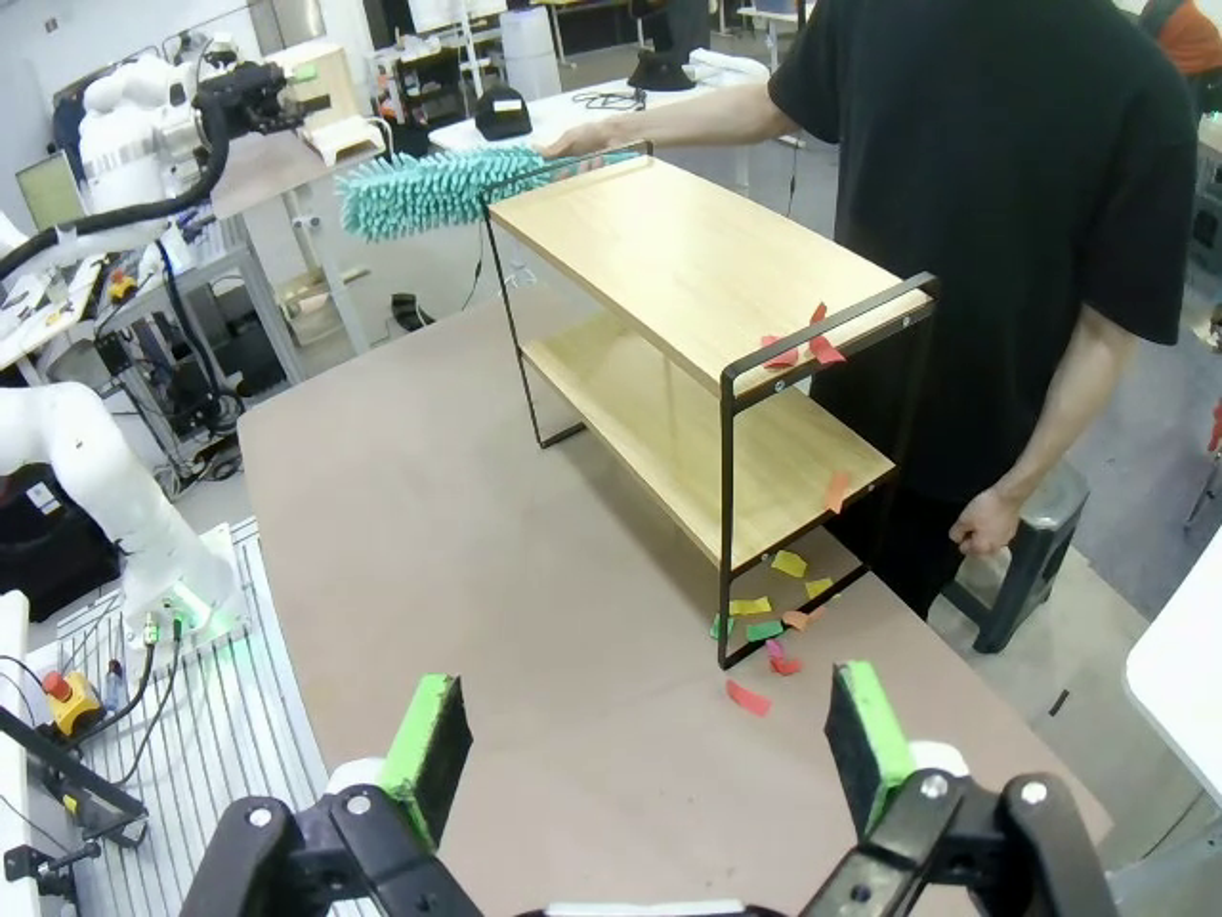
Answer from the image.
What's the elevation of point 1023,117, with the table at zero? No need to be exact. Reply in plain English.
Its height is 45 centimeters.
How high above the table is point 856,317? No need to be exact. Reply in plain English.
It's 35 centimeters up.
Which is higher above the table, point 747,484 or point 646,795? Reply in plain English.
Point 747,484 is higher.
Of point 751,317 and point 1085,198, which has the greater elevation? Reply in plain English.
It's point 1085,198.
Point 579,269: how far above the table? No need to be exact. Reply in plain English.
Its height is 34 centimeters.
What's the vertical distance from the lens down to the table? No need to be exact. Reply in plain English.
It's 62 centimeters up.
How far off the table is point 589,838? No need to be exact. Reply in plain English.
Its height is 0 centimeters.
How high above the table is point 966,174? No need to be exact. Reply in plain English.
Its height is 38 centimeters.
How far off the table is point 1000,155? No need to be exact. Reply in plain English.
It's 41 centimeters up.
